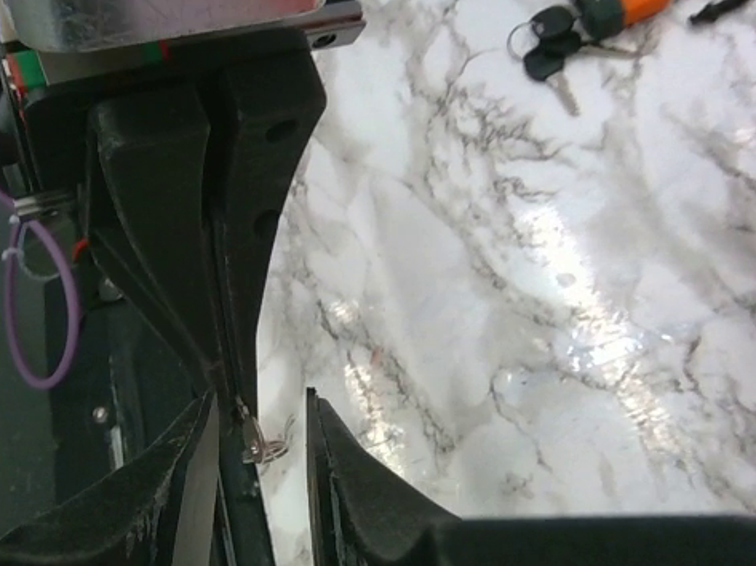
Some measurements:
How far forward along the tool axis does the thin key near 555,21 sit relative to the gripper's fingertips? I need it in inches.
11.5
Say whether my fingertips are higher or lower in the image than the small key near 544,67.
Lower.
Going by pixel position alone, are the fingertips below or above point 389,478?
Above.
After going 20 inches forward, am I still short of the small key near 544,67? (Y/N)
N.
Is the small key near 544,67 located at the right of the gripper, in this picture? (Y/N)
Y.
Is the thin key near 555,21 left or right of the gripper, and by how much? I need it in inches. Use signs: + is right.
+6.6
